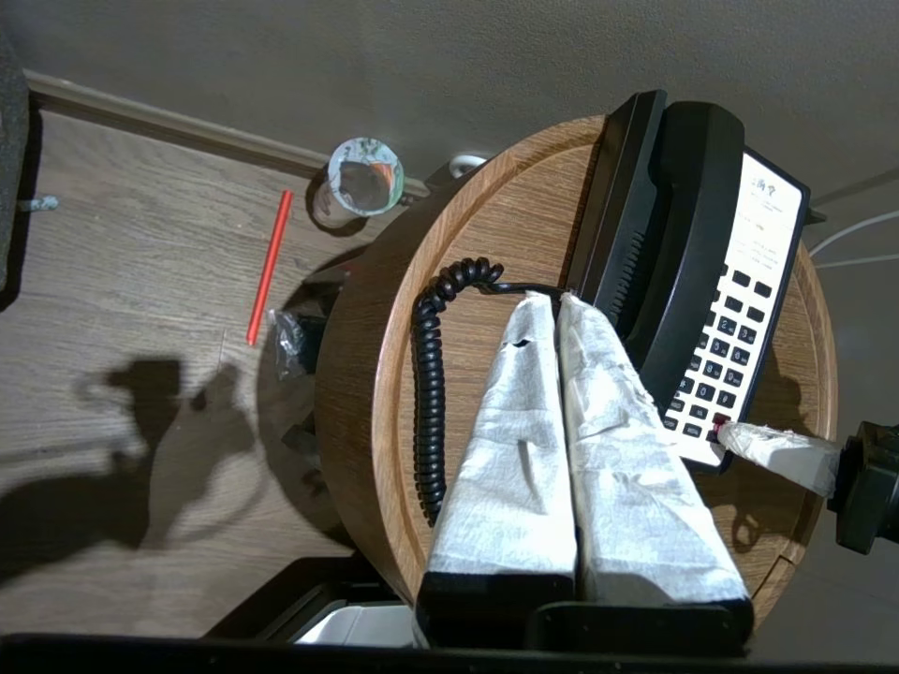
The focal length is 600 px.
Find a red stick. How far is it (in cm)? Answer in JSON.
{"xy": [268, 267], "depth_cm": 87.7}
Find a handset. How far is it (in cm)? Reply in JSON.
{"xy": [683, 235], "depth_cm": 32.9}
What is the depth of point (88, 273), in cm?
77.0
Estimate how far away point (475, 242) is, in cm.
36.4
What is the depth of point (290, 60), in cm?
56.1
